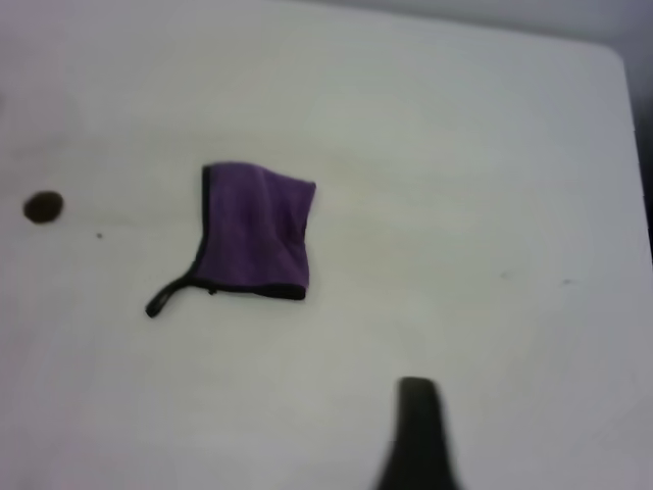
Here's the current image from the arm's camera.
**Question:** Between pixel [43, 475] and the rag at [253, 230], how far is it? Measure in inches.
**Answer:** 10.2 in

**Question:** Give me the depth of the rag at [253, 230]. Measure in inches.
**Answer:** 22.5 in

**Question:** Tell me the distance from the viewpoint to the stain at [44, 207]. Measure in inches.
**Answer:** 22.8 in

**Question:** Distance between the stain at [44, 207] and pixel [173, 139] please
Measure in inches.
**Answer:** 5.4 in

**Question:** Report the depth value at pixel [173, 139]. Measure in inches.
**Answer:** 24.6 in

